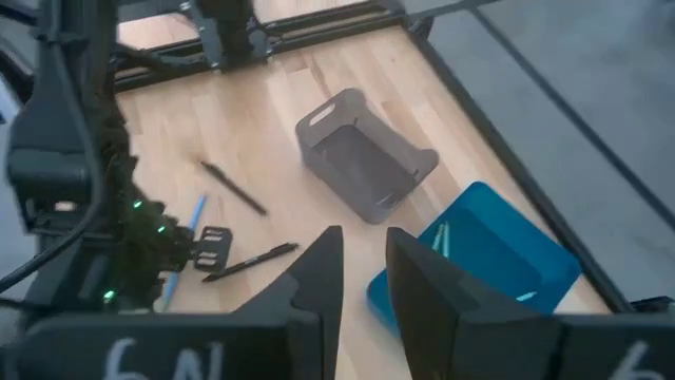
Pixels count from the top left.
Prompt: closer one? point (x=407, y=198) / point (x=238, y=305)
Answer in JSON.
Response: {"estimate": "point (x=238, y=305)"}

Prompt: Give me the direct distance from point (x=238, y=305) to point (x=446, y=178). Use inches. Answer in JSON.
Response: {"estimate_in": 15}

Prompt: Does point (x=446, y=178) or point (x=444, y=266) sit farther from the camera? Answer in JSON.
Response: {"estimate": "point (x=446, y=178)"}

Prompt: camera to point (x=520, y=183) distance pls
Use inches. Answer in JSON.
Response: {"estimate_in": 24}

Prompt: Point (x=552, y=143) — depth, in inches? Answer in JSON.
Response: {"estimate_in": 70}

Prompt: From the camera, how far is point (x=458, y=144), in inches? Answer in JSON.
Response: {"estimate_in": 25}

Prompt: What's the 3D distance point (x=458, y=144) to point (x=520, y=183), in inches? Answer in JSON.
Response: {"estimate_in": 5}

